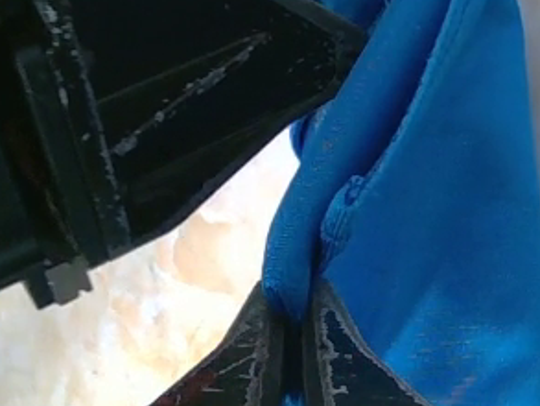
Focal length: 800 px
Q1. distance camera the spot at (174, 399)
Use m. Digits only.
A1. 0.091

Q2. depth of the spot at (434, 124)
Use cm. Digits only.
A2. 17.1

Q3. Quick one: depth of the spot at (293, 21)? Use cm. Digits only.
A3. 16.6

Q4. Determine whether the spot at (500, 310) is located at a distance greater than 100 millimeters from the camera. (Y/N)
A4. Y.

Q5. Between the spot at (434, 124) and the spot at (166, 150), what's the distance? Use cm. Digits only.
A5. 5.7

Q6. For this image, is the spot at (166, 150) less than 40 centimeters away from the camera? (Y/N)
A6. Y.

